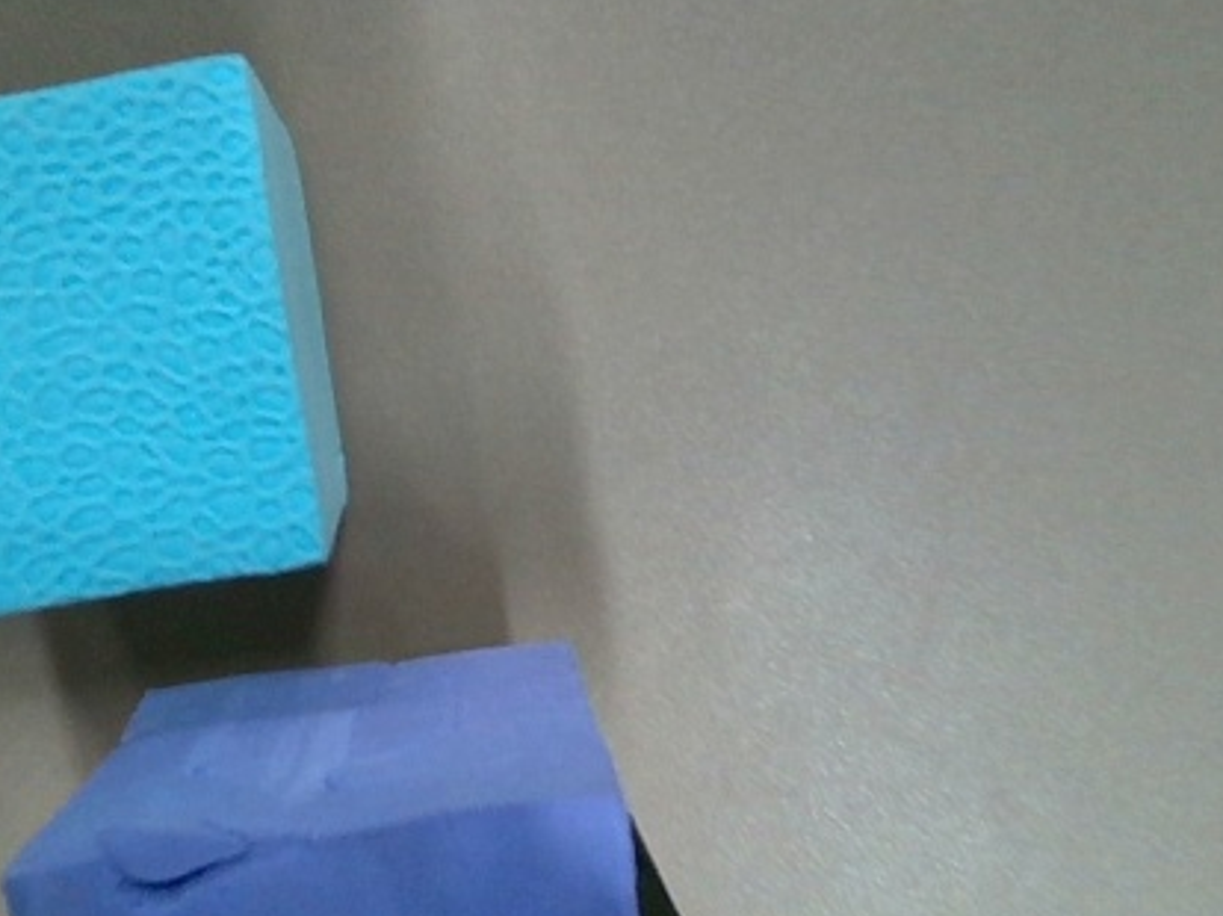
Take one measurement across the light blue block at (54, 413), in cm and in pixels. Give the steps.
True span ≈ 5.7 cm
Endpoints: (5, 99), (84, 598)
Span in pixels = √((84 − 5)² + (598 − 99)²) = 505 px
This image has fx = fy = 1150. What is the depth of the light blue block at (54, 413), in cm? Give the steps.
Distance from the camera = focal length × true span / span in pixels = 1150 × 5.7 / 505 = 13.0 cm
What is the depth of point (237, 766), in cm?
12.8
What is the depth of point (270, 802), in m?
0.117
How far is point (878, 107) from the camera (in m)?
0.184
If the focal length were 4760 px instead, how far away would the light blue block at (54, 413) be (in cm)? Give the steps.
Distance from the camera = focal length × true span / span in pixels = 4760 × 5.7 / 505 = 53.7 cm
